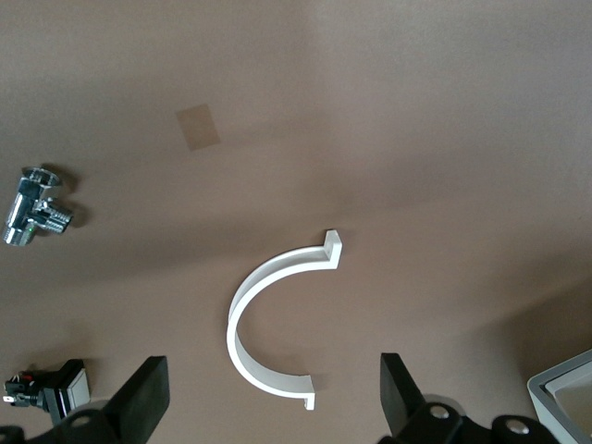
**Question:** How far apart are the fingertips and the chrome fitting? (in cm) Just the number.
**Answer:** 21.1

